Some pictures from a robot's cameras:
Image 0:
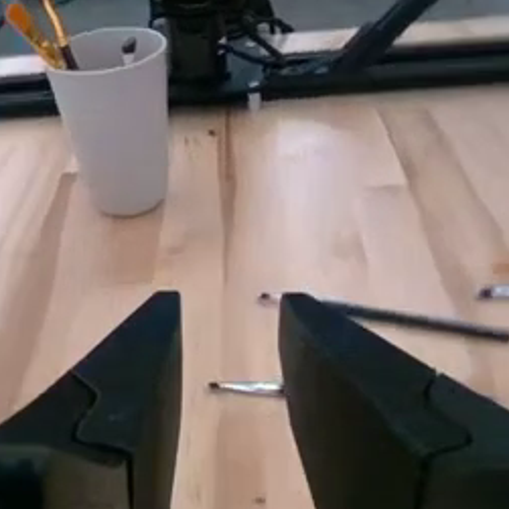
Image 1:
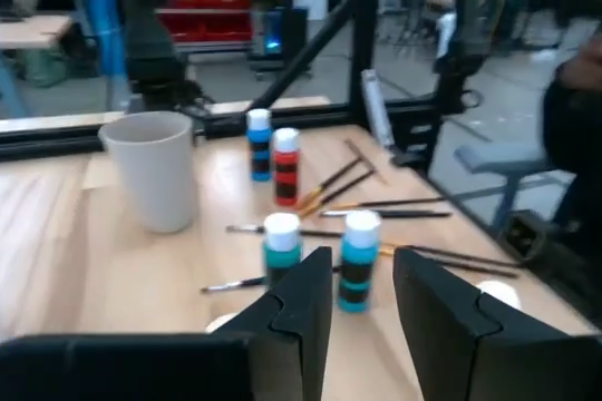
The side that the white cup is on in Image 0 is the left.
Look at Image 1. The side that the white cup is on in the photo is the left.
